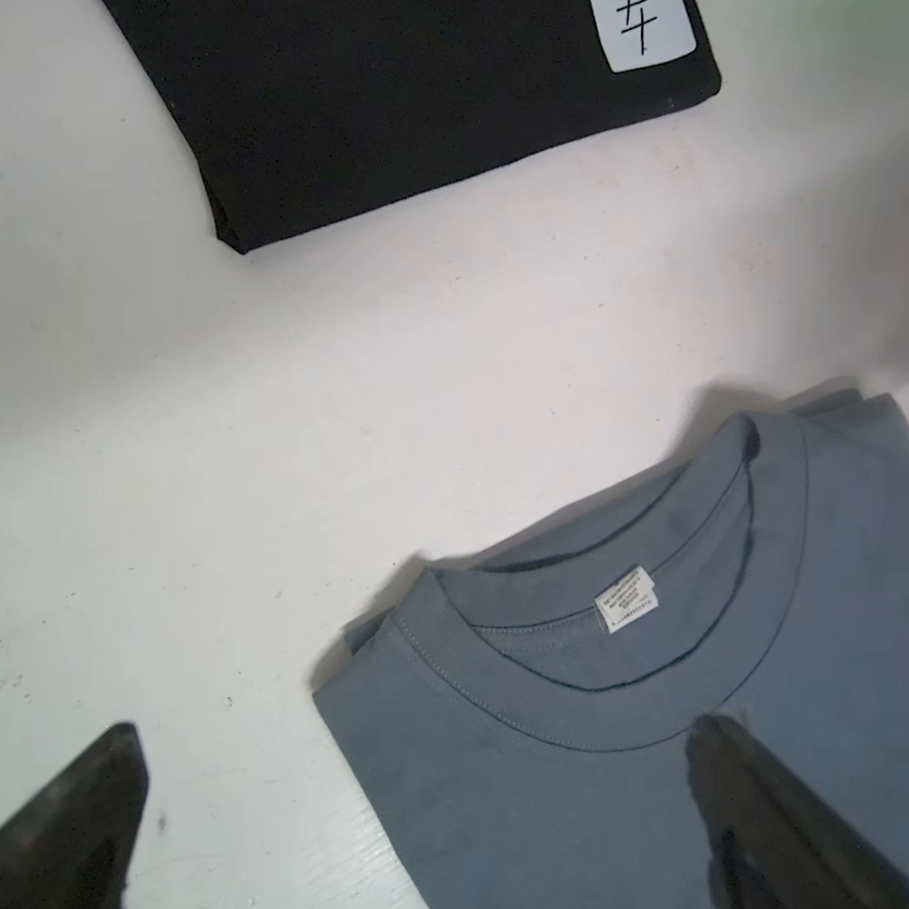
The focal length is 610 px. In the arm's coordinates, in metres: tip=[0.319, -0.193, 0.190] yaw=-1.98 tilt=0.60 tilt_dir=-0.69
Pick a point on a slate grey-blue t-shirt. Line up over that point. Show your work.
Slate grey-blue t-shirt: pixel (511, 720)
Going straight down, the gripper lands at: (352, 568)
Gap right in the picture ≈ 0.069 m
Gap up in the picture ≈ -0.061 m
Picture right, in the arm's axes = (cos(yaw), sin(yaw)) = (cos(-1.98), sin(-1.98)) = (-0.398, -0.917)
Picture up, in the arm's axes = (-sin(yaw), cos(yaw)) = (0.917, -0.398)
Move = gap right · picture right + gap up · picture up = 0.069 · (-0.398, -0.917) + (-0.061) · (0.917, -0.398) = (-0.083, -0.039) m
Goal = tip + move = (0.319, -0.193) + (-0.083, -0.039) = (0.236, -0.232) m
Length of the move = √((-0.083)² + (-0.039)²) = 0.092 m
Lined up to begin with (within 0.02 m)? 0.092 ≥ 0.02, so no
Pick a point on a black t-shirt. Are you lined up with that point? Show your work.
Black t-shirt: pixel (361, 22)
Going straight down, the gripper lands at: (352, 568)
Gap right in the picture ≈ 0.003 m
Gap up in the picture ≈ 0.235 m
Picture right, in the arm's axes = (cos(yaw), sin(yaw)) = (cos(-1.98), sin(-1.98)) = (-0.398, -0.917)
Picture up, in the arm's axes = (-sin(yaw), cos(yaw)) = (0.917, -0.398)
Move = gap right · picture right + gap up · picture up = 0.003 · (-0.398, -0.917) + 0.235 · (0.917, -0.398) = (0.214, -0.096) m
Goal = tip + move = (0.319, -0.193) + (0.214, -0.096) = (0.533, -0.289) m
Length of the move = √(0.214² + (-0.096)²) = 0.235 m
Lined up (within 0.02 m)? 0.235 ≥ 0.02, so no
